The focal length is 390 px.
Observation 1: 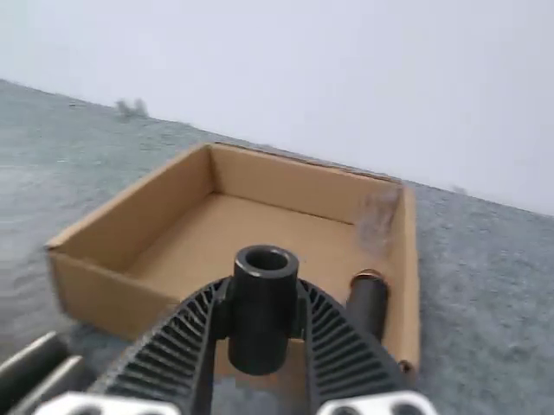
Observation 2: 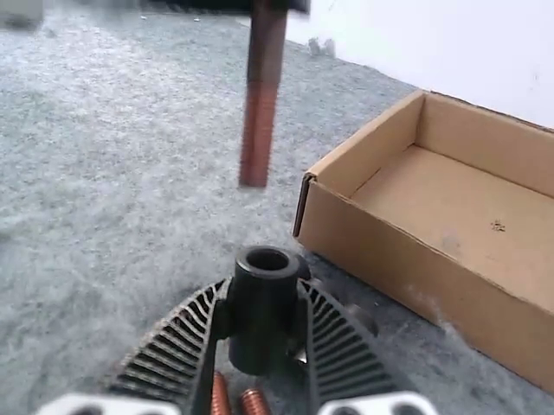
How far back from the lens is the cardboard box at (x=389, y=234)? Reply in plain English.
That's 16.8 cm.

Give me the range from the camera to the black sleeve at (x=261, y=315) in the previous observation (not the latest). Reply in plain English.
Close to 11.3 cm.

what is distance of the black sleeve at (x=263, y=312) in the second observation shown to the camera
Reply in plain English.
It's about 11.1 cm away.

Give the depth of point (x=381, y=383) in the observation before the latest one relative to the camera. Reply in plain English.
Its depth is about 8.0 cm.

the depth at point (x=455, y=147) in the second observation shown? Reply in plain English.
Roughly 28.4 cm from the viewpoint.

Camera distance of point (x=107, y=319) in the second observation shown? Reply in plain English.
Point (x=107, y=319) in the second observation shown sits about 16.5 cm away.

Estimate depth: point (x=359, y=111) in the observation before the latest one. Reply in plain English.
Somewhere near 38.9 cm.

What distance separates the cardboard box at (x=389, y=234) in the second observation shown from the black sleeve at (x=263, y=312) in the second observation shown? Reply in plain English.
Close to 7.9 cm.

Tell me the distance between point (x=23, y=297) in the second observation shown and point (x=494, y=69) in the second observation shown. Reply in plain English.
Just about 41.3 cm.

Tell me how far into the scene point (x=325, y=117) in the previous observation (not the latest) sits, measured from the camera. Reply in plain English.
40.4 cm from the camera.

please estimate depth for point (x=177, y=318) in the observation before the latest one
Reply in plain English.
It's roughly 10.1 cm from the lens.

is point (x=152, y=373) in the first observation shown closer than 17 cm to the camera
yes

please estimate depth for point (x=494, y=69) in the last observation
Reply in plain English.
Roughly 37.2 cm from the viewpoint.

